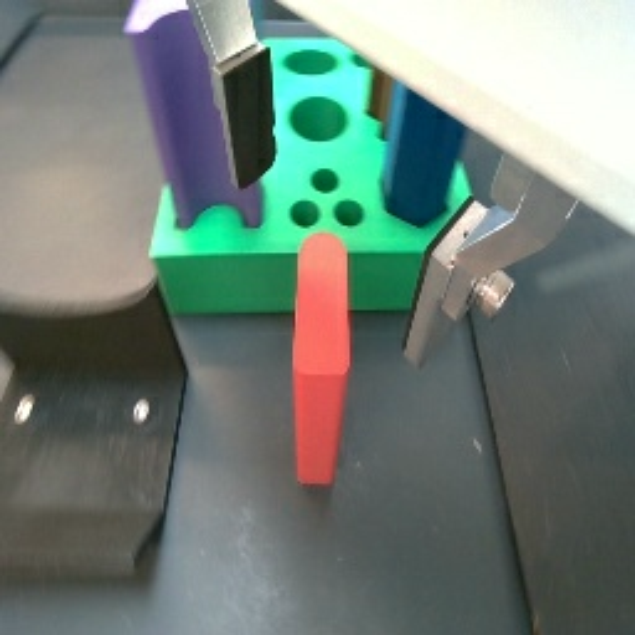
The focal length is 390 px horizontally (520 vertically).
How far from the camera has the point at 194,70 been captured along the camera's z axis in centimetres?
21.9

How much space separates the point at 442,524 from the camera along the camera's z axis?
23.0cm

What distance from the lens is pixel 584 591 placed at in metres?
0.189

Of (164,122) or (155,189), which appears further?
(155,189)

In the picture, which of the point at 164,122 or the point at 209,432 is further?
the point at 209,432

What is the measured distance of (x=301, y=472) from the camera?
0.747 ft

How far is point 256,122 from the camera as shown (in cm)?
15.0

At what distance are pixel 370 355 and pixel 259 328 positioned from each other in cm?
8.4

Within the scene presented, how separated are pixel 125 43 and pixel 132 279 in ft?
1.017

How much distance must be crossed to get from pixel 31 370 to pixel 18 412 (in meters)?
0.026

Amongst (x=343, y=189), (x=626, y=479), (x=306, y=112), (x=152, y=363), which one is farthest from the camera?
(x=306, y=112)

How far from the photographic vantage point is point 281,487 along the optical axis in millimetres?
239

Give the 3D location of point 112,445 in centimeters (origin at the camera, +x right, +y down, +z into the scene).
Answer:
(-12.4, 6.0, 24.2)

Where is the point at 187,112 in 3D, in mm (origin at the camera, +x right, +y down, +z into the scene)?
(-74, -92, 232)

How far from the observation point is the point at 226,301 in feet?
0.947

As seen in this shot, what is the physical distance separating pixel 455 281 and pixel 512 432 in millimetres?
172

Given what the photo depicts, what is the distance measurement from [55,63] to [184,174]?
0.353m

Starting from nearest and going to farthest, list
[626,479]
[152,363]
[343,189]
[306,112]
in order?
1. [626,479]
2. [152,363]
3. [343,189]
4. [306,112]

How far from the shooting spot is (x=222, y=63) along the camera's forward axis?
13.5 centimetres

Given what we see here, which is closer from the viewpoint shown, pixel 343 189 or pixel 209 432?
pixel 209 432

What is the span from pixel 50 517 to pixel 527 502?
0.271 metres

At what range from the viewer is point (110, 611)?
0.679ft

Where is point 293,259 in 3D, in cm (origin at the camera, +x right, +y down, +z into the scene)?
(-1.1, -3.0, 26.3)
